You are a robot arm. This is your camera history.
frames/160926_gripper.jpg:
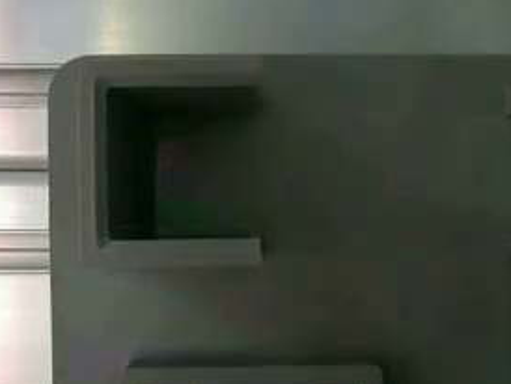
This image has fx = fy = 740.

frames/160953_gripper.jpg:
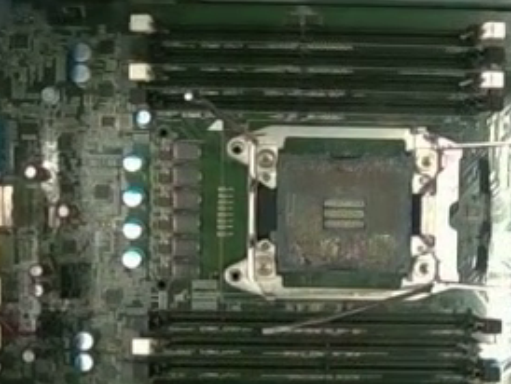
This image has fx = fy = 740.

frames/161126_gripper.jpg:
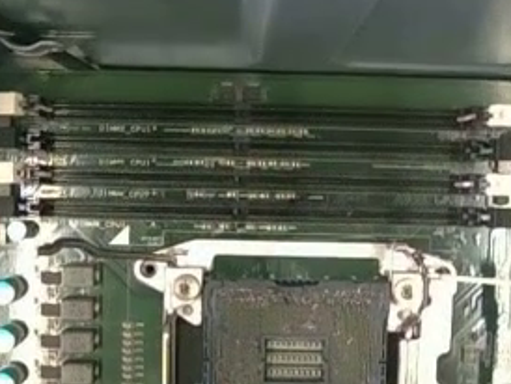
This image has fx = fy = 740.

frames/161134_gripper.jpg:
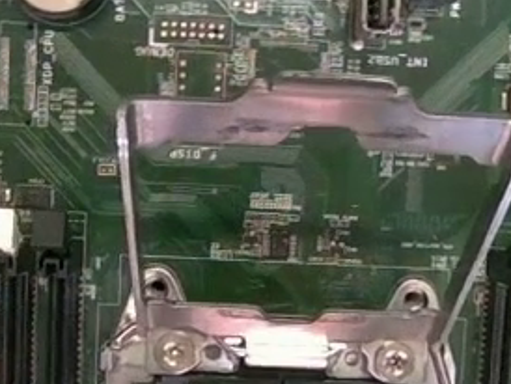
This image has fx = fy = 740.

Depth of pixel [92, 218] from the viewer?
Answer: 158 millimetres
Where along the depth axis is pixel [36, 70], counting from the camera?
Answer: 158 millimetres
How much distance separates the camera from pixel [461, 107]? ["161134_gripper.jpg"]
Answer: 161 millimetres
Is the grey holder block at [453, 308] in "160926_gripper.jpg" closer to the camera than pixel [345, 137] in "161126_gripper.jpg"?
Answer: yes
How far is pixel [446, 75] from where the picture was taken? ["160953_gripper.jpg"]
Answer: 326 millimetres
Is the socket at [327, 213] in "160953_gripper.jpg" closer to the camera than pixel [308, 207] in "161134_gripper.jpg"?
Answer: no
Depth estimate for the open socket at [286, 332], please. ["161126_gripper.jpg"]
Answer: 232 millimetres
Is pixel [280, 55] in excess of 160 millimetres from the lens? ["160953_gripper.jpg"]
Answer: yes
